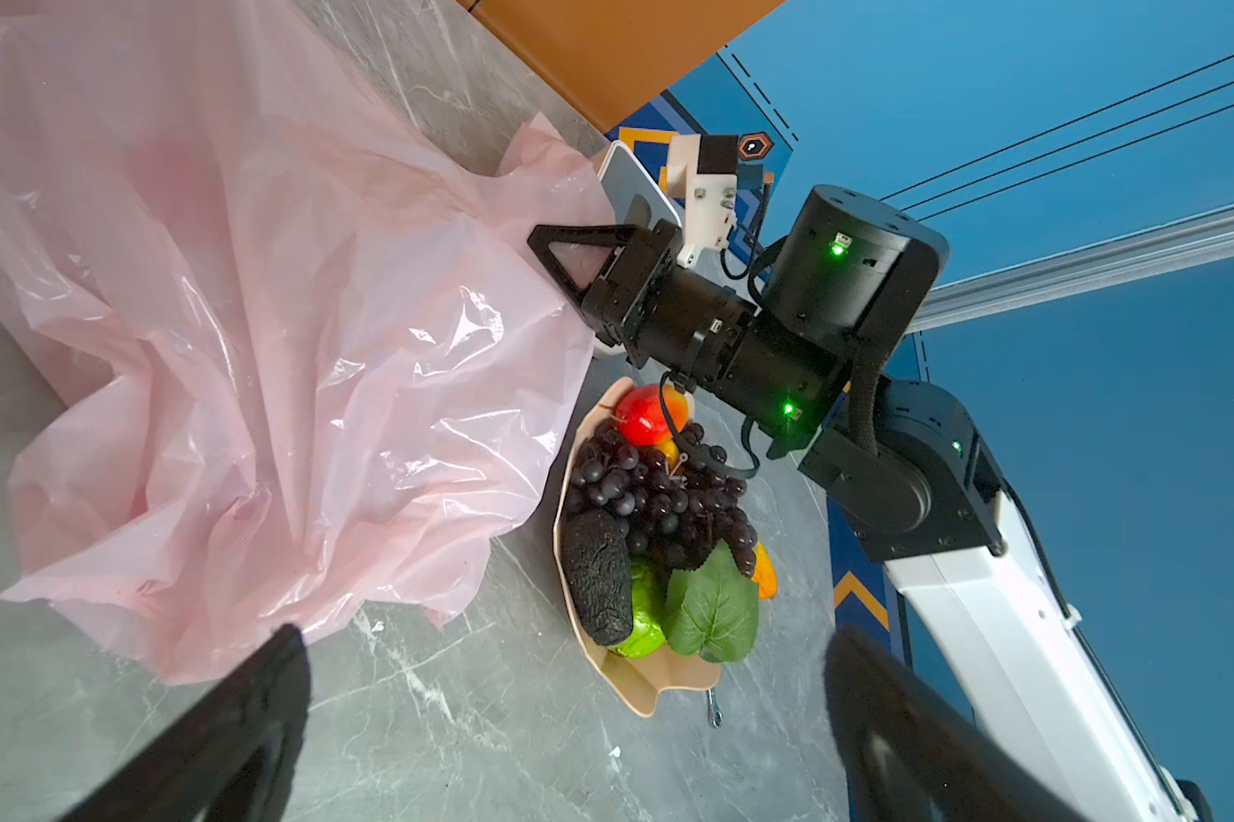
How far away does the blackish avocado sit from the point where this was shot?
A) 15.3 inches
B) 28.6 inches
A
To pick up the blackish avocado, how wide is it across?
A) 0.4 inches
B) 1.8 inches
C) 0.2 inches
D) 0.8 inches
B
